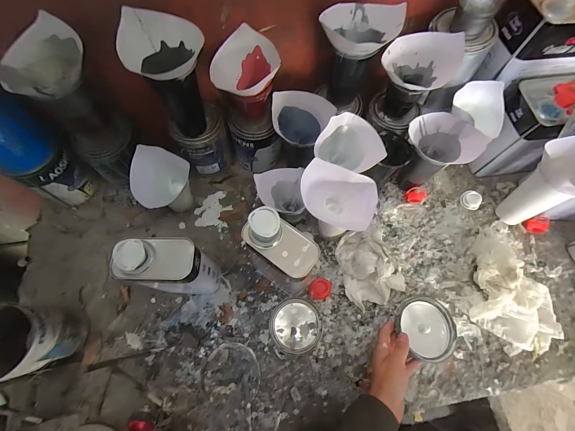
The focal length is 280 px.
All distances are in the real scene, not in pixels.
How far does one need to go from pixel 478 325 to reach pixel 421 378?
0.506 feet

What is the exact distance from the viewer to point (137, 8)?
0.394 m

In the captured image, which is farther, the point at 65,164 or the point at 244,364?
the point at 65,164

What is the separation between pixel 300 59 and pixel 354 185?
0.265 m

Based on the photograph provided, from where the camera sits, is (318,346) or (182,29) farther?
(318,346)

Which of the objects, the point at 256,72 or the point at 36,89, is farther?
the point at 256,72

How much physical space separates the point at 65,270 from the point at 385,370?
609mm

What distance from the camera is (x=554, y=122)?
0.494 meters

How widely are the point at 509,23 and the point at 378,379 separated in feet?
2.105

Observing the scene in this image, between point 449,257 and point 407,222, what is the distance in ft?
0.352

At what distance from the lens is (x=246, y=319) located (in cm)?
52.8

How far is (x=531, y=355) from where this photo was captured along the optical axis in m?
0.513

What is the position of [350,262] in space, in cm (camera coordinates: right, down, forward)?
(12.3, 9.1, 53.8)

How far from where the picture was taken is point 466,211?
2.039 feet

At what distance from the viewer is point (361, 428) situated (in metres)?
0.364

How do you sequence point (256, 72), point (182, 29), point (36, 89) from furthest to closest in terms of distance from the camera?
point (256, 72) → point (182, 29) → point (36, 89)

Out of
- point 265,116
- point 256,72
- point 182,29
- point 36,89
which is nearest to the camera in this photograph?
point 36,89

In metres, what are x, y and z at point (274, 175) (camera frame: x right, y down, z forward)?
(-0.026, -0.080, 0.548)

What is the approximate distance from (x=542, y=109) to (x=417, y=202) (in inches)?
10.38

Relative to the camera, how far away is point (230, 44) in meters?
0.456

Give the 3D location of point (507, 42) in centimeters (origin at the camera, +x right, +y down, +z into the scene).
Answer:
(39.5, -31.1, 49.6)

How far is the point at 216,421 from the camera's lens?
47.5cm

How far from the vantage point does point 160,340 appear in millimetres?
515
